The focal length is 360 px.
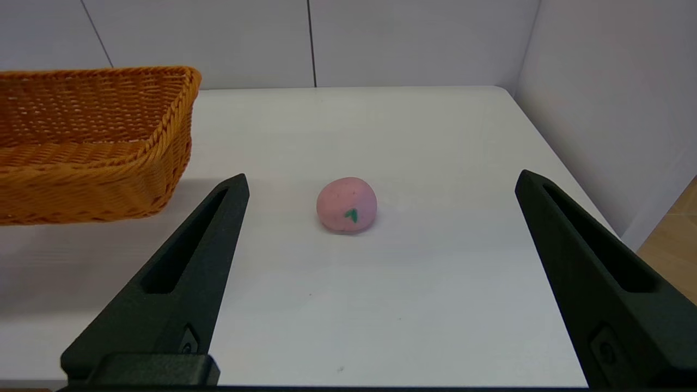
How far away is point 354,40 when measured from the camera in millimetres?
658

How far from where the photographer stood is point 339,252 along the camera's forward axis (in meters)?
0.41

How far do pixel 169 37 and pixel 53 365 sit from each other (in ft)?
1.94

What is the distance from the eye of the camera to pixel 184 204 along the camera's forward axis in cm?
49.1

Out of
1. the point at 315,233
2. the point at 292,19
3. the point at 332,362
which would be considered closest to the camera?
the point at 332,362

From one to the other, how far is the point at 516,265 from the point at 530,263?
0.02m

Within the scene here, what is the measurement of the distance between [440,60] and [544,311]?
0.52m

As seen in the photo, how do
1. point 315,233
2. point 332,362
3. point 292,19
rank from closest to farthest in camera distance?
1. point 332,362
2. point 315,233
3. point 292,19

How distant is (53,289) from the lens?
39.3 centimetres

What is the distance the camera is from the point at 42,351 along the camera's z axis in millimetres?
332

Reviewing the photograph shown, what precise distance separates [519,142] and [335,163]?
1.059 feet

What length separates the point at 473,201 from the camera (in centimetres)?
46.8

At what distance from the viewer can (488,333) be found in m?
0.33

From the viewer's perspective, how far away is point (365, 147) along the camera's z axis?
22.35 inches

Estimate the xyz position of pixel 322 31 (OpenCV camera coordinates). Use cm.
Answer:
(1.1, -33.3, 65.0)

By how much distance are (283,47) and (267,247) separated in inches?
17.38

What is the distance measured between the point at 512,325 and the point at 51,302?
19.48 inches

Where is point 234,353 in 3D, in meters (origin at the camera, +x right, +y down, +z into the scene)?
(-0.076, 0.135, 0.320)

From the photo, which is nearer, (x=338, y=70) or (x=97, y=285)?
(x=97, y=285)

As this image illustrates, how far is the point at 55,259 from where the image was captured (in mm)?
422

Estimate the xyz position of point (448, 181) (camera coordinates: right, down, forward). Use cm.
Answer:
(19.0, -3.9, 50.4)

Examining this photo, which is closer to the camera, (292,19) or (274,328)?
(274,328)
